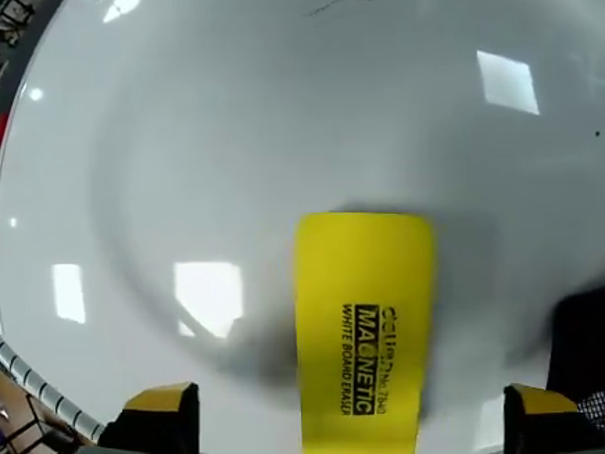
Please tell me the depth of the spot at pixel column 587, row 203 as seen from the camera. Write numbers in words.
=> eleven centimetres
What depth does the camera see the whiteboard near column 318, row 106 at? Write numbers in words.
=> thirteen centimetres
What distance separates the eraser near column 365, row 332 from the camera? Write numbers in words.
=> ten centimetres
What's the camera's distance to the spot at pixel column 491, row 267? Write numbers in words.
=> eleven centimetres
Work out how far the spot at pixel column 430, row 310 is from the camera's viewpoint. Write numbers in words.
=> nine centimetres
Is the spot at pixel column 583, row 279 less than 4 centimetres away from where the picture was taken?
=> no
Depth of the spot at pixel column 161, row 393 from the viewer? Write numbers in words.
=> eight centimetres
